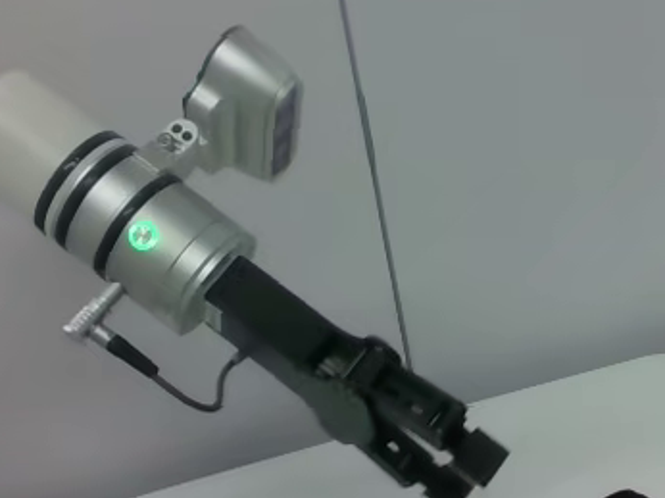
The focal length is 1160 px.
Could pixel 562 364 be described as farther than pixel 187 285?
Yes

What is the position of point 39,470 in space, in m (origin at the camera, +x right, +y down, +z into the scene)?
(-0.196, 0.148, 0.799)

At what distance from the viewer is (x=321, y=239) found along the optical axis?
812mm

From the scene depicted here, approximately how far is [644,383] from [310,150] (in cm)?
27.8

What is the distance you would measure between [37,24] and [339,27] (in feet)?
0.627

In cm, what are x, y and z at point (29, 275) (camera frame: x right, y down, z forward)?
(-19.5, 1.7, 77.1)

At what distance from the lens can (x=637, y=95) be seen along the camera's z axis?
32.77 inches

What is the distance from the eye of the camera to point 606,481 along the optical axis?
65.0 centimetres

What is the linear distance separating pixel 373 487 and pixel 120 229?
254 millimetres

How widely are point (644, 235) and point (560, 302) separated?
81 millimetres

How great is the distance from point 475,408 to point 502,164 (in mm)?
175

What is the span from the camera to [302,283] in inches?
32.13

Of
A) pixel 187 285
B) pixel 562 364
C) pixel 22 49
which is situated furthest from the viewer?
pixel 562 364

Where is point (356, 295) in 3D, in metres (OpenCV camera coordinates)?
(0.017, 0.033, 0.825)

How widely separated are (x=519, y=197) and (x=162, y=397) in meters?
0.288

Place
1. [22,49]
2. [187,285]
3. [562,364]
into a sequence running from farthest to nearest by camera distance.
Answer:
[562,364] > [22,49] > [187,285]

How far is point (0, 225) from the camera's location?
29.93 inches

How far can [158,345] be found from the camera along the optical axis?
2.625ft

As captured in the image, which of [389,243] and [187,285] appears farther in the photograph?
[389,243]

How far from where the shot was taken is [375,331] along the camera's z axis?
834 mm

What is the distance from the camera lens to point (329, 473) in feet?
2.432

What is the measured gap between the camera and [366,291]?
2.711ft
